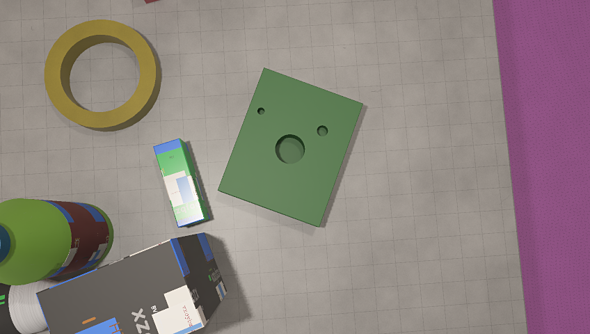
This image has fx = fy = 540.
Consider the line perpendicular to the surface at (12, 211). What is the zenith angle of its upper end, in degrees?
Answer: 63 degrees
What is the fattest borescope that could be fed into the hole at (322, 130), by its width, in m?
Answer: 0.011 meters
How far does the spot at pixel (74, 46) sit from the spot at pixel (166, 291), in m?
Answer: 0.289 meters
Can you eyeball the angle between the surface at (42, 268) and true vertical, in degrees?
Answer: 27 degrees
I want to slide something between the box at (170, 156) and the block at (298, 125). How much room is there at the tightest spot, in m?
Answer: 0.018 meters
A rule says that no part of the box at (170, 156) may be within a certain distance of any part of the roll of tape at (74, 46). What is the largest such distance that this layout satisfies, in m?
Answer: 0.039 meters
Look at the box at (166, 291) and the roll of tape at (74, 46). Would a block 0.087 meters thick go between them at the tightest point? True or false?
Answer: true
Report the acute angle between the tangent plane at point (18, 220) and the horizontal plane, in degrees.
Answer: 63 degrees
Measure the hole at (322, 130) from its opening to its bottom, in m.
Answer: 0.012 meters
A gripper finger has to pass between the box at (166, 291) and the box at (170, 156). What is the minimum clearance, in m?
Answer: 0.011 meters
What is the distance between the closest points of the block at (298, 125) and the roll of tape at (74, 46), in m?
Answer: 0.093 meters
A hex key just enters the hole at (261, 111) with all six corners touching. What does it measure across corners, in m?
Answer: 0.007 meters
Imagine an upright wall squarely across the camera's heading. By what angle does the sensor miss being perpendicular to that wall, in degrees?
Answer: 6 degrees
